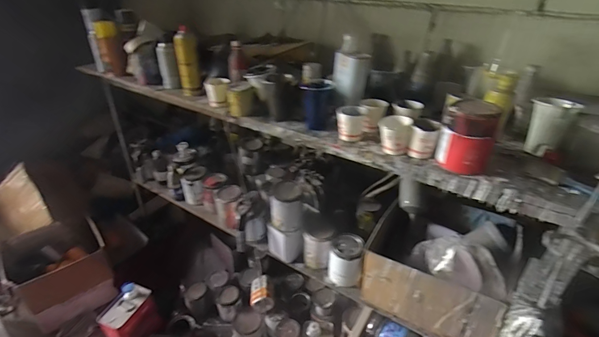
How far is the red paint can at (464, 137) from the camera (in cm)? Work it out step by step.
Edges: (475, 98), (459, 174)
Actual size ≈ 17.1 cm
Size in the image = sqrt((475 - 459)^2 + (174 - 98)^2) = 78 px
Focal length ≈ 330 px
Distance from the camera = focal length * actual size / size in the image = 330 * 17.1 / 78 = 72.3 cm
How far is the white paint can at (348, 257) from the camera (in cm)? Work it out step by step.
Edges: (348, 233), (343, 287)
Actual size ≈ 17.6 cm
Size in the image = sqrt((348 - 343)^2 + (287 - 233)^2) = 54 px
Distance from the camera = focal length * actual size / size in the image = 330 * 17.6 / 54 = 107.6 cm
